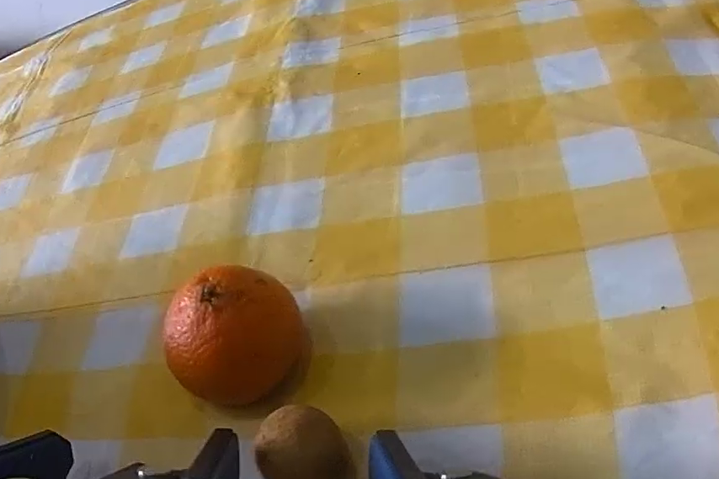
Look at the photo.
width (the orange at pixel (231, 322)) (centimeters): 4.4
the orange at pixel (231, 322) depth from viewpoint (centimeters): 18.2
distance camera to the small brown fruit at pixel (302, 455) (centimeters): 16.4
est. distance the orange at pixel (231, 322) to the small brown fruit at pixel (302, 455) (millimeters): 44
